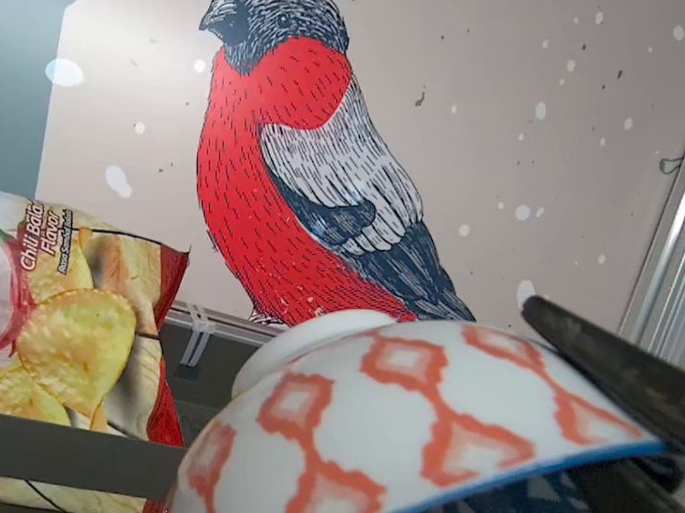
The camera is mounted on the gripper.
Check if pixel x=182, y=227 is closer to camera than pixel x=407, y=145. yes
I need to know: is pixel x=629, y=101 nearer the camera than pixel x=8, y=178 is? no
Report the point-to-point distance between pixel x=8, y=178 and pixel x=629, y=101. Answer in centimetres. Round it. They're about 55 centimetres apart.
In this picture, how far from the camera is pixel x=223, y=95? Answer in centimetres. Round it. 49 centimetres from the camera.
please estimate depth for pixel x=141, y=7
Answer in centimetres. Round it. Its depth is about 45 centimetres.
